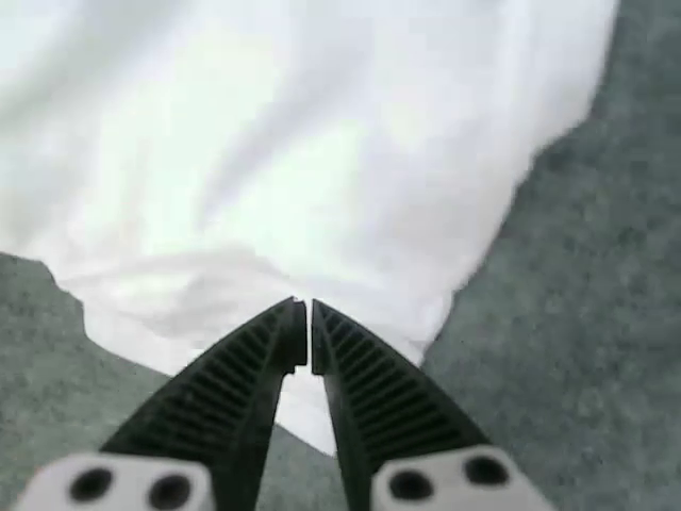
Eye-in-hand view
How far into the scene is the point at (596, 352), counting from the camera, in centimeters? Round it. Maybe 19 cm.
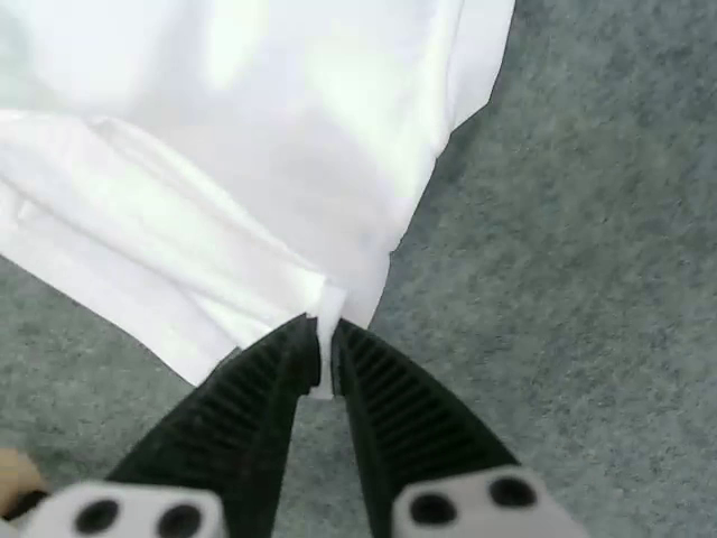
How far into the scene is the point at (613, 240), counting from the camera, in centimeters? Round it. Maybe 24 cm.
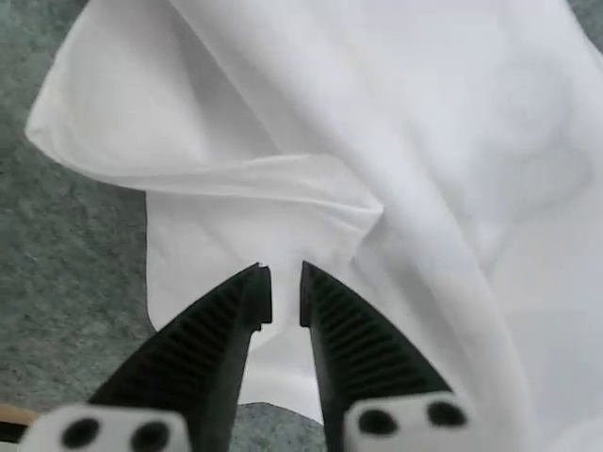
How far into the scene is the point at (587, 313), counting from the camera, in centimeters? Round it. Maybe 17 cm.
